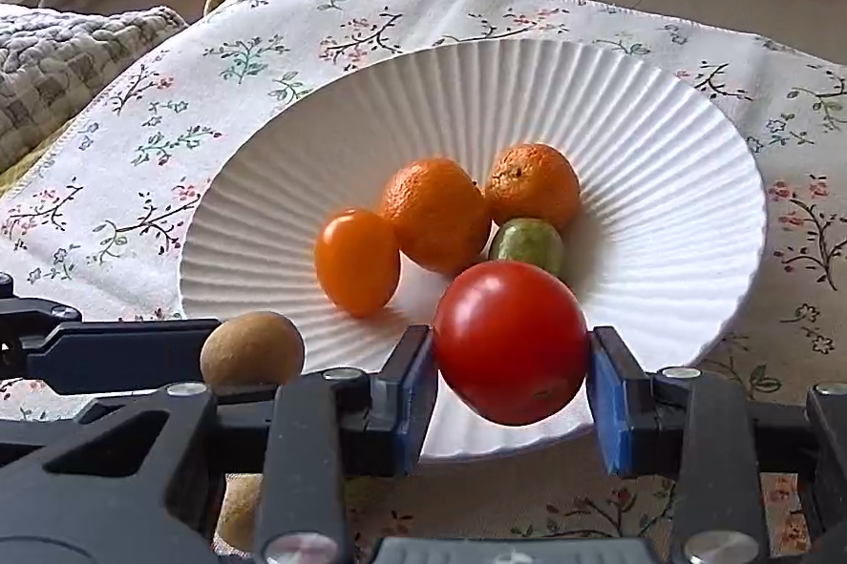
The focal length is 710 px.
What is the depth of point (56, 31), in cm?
43.8
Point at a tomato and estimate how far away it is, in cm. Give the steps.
Location: (512, 342)
Edges: (510, 261), (510, 426)
Span in the image = 426 - 261 = 165 px
Real span ~ 3.3 cm
Distance from the camera = focal length * real span / span in the image = 710 * 3.3 / 165 = 14.2 cm
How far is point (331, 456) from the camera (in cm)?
7.4
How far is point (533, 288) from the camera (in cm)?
13.9
